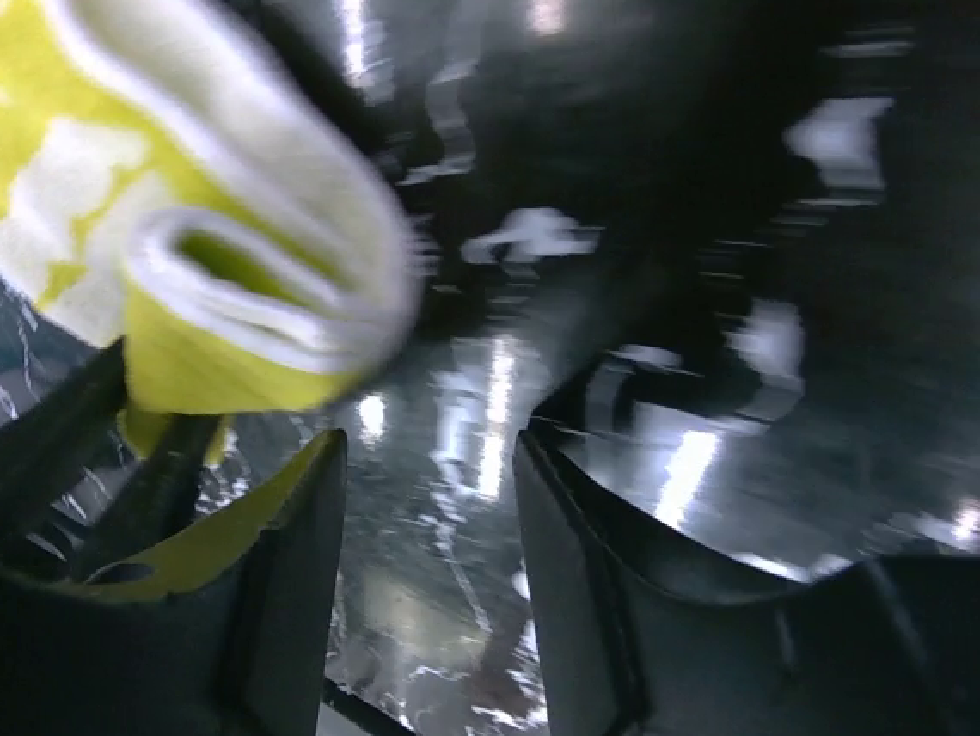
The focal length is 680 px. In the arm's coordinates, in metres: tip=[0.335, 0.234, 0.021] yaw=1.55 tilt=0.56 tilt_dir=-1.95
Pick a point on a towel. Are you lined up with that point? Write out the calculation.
Towel: at (83, 114)
Spot straight below the gripper: (456, 408)
Gap right in the picture ≈ -0.076 m
Gap up in the picture ≈ 0.062 m
Picture right, in the arm's axes = (cos(yaw), sin(yaw)) = (cos(1.55), sin(1.55)) = (0.021, 1.000)
Picture up, in the arm's axes = (-sin(yaw), cos(yaw)) = (-1.000, 0.021)
Move = gap right × picture right + gap up × picture up = -0.076 × (0.021, 1.000) + 0.062 × (-1.000, 0.021) = (-0.064, -0.075) m
New position = tip + move = (0.335, 0.234) + (-0.064, -0.075) = (0.271, 0.159) m
Distance to move = √((-0.064)² + (-0.075)²) = 0.099 m
Lined up (within 0.02 m)? 0.099 ≥ 0.02, so no
